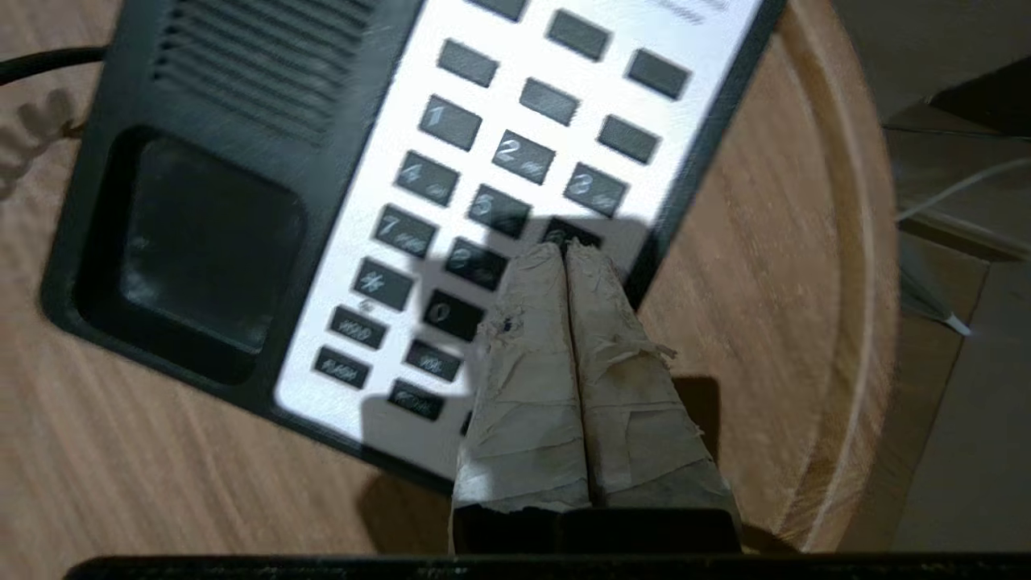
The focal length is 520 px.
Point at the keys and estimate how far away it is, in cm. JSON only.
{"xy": [482, 206], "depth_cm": 13.4}
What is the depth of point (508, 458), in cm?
7.4
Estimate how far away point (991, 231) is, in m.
0.701
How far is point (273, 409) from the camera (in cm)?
14.5
